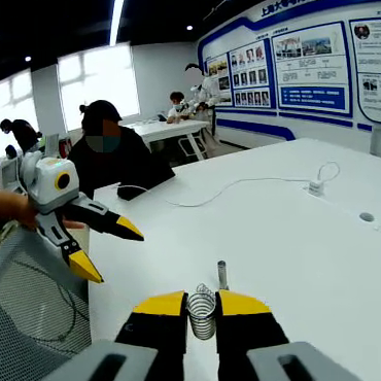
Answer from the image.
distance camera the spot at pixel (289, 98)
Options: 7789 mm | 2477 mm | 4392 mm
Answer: 2477 mm
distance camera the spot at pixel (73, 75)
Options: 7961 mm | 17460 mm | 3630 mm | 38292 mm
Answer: 3630 mm
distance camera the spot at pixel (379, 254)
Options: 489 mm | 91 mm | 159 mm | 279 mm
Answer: 279 mm
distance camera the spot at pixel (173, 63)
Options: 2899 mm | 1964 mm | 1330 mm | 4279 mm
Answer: 4279 mm
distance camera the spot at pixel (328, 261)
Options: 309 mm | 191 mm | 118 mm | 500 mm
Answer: 309 mm
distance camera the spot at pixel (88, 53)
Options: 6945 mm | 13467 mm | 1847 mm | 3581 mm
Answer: 3581 mm
